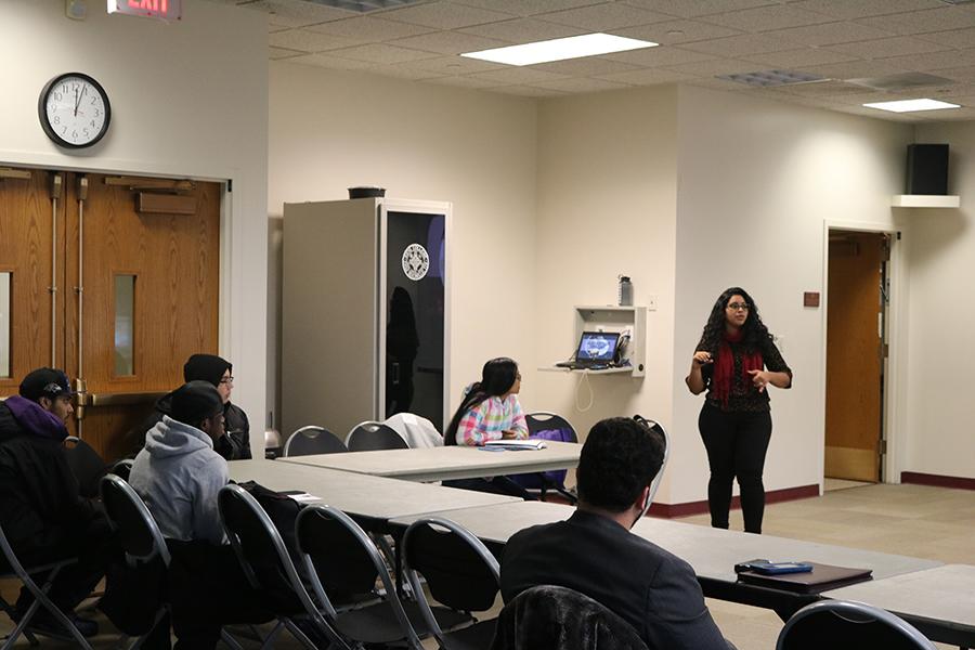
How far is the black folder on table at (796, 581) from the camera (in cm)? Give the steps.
Endpoints: (737, 577), (872, 577)
Actual size ~ 35.4 cm
Size in the image = 872 - 737 = 135 px
Focal length ~ 1310 px
Distance = focal length * actual size / size in the image = 1310 * 35.4 / 135 = 343.5 cm
